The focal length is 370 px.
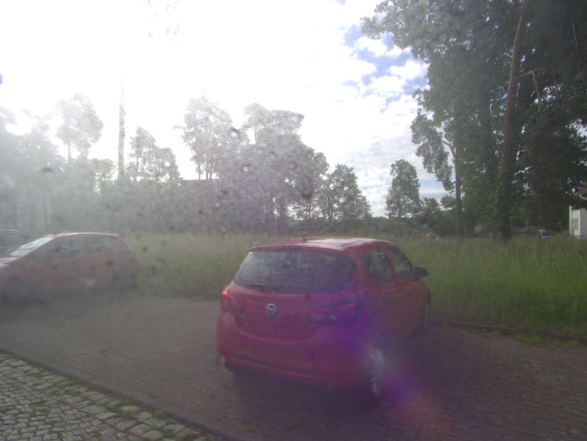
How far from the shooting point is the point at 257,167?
5692 cm

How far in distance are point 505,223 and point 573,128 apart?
6.12 metres

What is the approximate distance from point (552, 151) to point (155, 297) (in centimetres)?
1832

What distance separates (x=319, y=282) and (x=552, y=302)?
4009 millimetres

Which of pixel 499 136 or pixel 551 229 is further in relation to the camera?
pixel 499 136

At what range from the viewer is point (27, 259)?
7.66 meters

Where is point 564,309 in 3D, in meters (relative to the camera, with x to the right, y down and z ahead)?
(4.18, 1.33, 5.93)

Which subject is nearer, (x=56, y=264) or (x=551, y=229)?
(x=56, y=264)

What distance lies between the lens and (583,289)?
6148mm

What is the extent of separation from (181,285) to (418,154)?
41.5 metres

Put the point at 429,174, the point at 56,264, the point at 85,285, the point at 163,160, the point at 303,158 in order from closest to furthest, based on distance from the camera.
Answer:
the point at 56,264, the point at 85,285, the point at 429,174, the point at 303,158, the point at 163,160

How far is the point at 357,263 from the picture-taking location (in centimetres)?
352

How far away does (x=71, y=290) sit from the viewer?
8384mm

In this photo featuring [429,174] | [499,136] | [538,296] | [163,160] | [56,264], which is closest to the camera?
[538,296]

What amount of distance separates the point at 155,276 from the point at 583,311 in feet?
29.2

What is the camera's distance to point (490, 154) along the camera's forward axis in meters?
26.9

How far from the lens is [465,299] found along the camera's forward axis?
21.5ft

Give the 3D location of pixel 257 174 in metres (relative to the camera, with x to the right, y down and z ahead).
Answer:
(-5.54, -6.79, 56.70)

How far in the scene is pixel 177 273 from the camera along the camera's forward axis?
10023 mm

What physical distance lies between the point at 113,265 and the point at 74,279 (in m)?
1.04

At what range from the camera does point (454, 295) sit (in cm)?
674

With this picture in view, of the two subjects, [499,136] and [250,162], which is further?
[250,162]

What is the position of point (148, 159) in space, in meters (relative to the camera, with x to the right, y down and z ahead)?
(-28.96, -11.68, 72.86)
